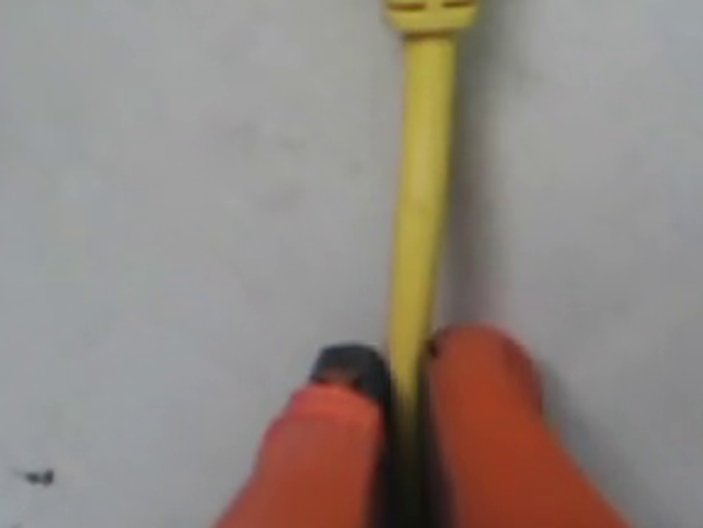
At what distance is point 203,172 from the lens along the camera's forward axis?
12.6 cm

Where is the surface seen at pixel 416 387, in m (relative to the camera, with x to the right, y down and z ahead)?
(0.006, 0.011, 0.108)

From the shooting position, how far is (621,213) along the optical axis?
0.129 m

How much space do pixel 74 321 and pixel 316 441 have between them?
0.044m

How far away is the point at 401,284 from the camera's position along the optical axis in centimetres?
11.8

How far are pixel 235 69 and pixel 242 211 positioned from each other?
1.5cm

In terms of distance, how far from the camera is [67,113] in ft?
0.405

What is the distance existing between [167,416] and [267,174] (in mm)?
29

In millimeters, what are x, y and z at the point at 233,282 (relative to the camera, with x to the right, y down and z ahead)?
(-13, 2, 130)

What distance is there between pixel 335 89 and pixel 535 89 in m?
0.021

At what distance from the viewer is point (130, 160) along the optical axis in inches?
4.94

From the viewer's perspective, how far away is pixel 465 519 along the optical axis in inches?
3.40

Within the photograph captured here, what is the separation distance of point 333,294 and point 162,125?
0.026 meters

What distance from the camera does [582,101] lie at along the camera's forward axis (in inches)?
4.92

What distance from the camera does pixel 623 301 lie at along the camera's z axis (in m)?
0.133

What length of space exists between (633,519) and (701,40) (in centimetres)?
5.5

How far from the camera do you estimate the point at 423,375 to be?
10.9 cm

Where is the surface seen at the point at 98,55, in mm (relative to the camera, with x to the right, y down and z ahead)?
(-26, -21, 122)
